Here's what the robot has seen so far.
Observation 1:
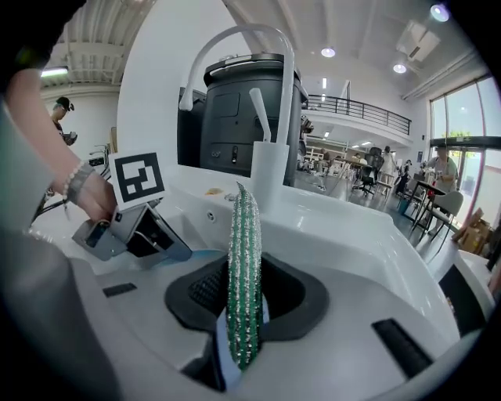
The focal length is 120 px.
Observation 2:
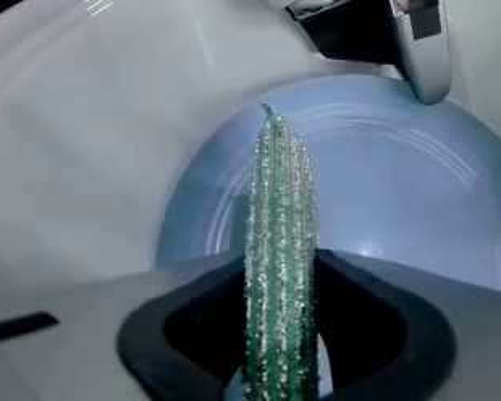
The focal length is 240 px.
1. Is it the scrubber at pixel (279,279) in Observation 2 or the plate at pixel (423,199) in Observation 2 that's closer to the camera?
scrubber
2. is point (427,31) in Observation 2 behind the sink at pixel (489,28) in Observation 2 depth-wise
No.
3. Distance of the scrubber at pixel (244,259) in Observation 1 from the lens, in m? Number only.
0.075
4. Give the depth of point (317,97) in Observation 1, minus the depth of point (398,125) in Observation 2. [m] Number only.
3.570
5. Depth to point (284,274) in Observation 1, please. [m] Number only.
0.067
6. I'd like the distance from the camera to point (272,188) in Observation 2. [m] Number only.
0.093
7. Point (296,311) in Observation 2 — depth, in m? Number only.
0.077
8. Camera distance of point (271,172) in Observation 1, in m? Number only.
0.168
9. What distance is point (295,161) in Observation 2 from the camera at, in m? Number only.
0.097
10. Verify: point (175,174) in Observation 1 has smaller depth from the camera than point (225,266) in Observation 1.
No.
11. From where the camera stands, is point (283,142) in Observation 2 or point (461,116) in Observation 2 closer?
point (283,142) in Observation 2
